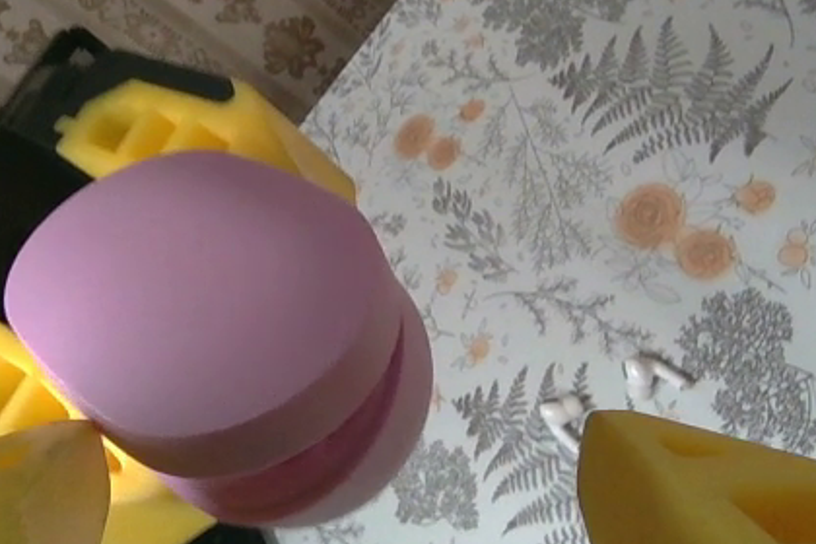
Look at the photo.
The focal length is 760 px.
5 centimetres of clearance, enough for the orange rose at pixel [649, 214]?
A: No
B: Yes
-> B
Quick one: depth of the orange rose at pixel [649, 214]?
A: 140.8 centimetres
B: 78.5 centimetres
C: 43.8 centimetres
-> C
